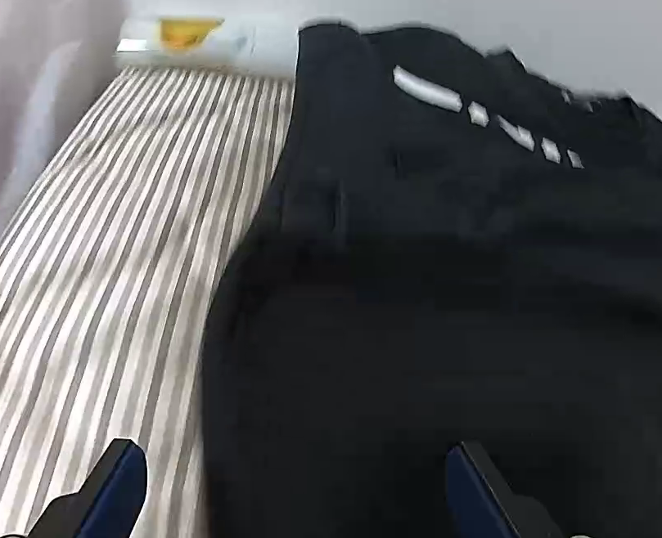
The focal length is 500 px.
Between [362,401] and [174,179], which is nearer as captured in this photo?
[362,401]

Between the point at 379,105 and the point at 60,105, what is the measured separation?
0.884ft

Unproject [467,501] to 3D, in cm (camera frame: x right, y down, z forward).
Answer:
(3.0, 4.8, 9.5)

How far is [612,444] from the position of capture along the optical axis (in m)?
0.17

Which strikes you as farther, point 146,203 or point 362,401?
point 146,203

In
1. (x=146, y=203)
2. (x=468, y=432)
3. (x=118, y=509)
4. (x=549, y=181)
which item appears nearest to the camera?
(x=118, y=509)

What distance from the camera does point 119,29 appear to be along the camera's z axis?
41.0cm

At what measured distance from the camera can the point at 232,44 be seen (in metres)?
0.39

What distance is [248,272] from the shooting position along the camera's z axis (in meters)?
0.19

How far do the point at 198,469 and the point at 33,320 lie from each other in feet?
0.32

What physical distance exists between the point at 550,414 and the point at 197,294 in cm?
15.6

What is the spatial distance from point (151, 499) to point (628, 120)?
53.2 cm

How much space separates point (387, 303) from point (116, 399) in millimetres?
113

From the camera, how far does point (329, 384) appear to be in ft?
0.56

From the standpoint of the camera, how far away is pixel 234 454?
5.90 inches

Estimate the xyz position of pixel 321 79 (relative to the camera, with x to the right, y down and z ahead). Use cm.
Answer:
(-0.5, -14.2, 35.8)

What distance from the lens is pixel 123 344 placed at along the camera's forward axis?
184mm

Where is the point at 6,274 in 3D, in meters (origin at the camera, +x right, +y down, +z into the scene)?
(-0.149, 0.000, 0.198)

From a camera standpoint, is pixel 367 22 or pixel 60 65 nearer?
pixel 60 65

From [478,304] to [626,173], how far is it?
295 mm

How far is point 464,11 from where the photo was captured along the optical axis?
43.2cm

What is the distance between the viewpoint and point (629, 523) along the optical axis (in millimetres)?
146

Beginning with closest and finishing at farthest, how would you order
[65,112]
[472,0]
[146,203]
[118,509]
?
[118,509]
[146,203]
[65,112]
[472,0]
